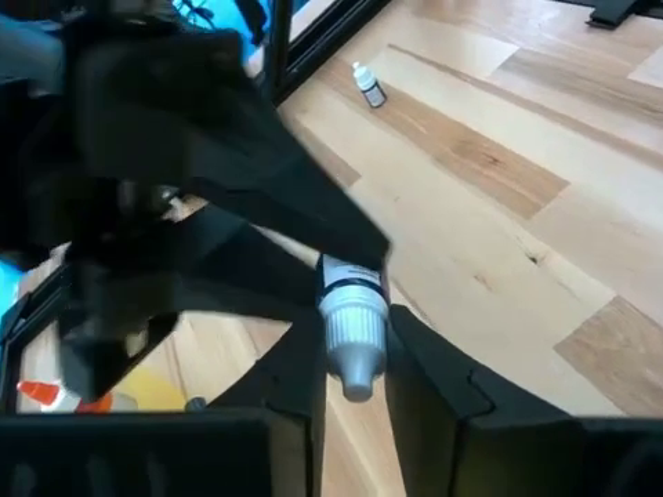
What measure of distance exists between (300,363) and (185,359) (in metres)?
0.37

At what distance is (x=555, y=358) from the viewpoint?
24.9 centimetres

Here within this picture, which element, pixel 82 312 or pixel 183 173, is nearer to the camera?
pixel 183 173

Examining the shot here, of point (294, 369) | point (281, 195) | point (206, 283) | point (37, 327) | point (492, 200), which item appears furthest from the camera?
point (37, 327)

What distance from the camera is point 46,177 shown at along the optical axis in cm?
11.7

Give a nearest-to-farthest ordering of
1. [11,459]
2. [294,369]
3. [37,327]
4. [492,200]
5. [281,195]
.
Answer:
[11,459]
[294,369]
[281,195]
[492,200]
[37,327]

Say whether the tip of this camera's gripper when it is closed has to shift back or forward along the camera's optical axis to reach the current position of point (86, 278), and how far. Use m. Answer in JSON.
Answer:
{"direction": "forward", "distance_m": 0.022}

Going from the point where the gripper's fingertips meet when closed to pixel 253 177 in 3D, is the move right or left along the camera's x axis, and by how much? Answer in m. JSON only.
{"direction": "left", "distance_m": 0.026}

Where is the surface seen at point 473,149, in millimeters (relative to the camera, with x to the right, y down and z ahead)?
(113, -79, 363)

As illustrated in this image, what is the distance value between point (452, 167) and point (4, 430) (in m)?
0.36

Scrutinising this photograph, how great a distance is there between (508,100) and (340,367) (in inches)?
13.62

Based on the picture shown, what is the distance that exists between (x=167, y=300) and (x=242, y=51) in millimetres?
77

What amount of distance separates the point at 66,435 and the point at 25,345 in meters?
0.71

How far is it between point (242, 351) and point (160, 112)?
302 mm

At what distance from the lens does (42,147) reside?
0.11 meters

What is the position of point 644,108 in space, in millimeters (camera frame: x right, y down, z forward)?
(208, -93, 302)

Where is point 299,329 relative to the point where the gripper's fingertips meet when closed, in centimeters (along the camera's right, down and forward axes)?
(-1.3, -0.4, -1.8)

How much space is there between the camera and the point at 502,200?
1.057 feet

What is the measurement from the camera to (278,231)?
113 millimetres

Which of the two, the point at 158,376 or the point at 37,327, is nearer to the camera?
the point at 158,376

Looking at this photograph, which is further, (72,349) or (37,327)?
(37,327)

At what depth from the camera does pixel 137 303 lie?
0.13 metres

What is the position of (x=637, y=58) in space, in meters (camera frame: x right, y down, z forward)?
(0.219, -0.136, 0.326)

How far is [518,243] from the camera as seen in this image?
0.978 feet

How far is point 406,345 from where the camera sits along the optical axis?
8.3cm

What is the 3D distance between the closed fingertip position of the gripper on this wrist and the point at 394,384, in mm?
22

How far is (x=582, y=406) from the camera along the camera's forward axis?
9.09 inches
